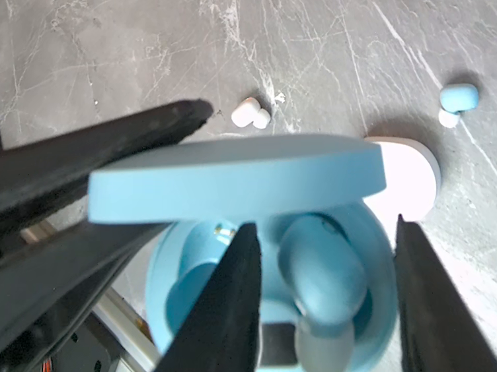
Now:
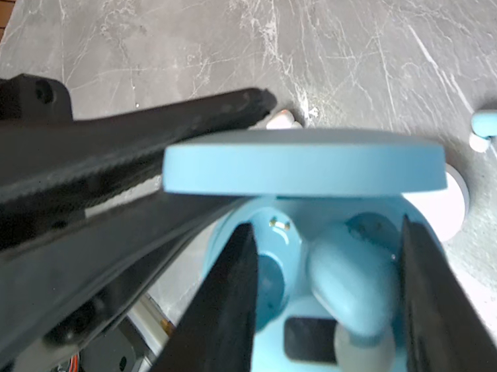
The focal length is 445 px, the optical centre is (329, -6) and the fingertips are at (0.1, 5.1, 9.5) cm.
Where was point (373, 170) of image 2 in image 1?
[313, 181]
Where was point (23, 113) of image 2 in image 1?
out of view
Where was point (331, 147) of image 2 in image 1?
[267, 162]
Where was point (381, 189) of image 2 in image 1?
[323, 200]
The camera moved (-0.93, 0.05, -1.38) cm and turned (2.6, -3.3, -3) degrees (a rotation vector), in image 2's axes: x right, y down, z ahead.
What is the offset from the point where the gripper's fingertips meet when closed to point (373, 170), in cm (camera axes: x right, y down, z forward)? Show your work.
In image 1: (313, 181)
Lens distortion: small
Corrected for the turn = (313, 181) rotated by (-2.6, 3.3, 3) degrees = (328, 205)
Parallax in x = 328 - 373 = -45 px
Pixels from centre = 328 - 329 = -1 px
Depth = (focal length * move right - pixels from centre * move ahead) / parallax = (445 * (-0.93) - (-1) * (-1.38)) / (-45) = (-413.85 - 1.38) / (-45) = -415.23 / (-45) = 9.2 cm
Right of the camera ~ 0.9 cm
Down from the camera ~ 3.4 cm
Offset = (right, down, depth) - fingertips = (0.9, 3.4, 9.2) - (0.1, 5.1, 9.5) = (0.8, -1.7, -0.3) cm
If I closed now, would that point be between the fingertips? maybe
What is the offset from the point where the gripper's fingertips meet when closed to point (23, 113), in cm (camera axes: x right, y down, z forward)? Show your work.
In image 1: out of view, so can't triangulate
Estimated depth ~ 13.2 cm
Right of the camera ~ -9.1 cm
Down from the camera ~ 3.3 cm
Offset = (right, down, depth) - fingertips = (-9.1, 3.3, 13.2) - (0.1, 5.1, 9.5) = (-9.2, -1.8, 3.7) cm
If I closed now, would that point be between the fingertips? no
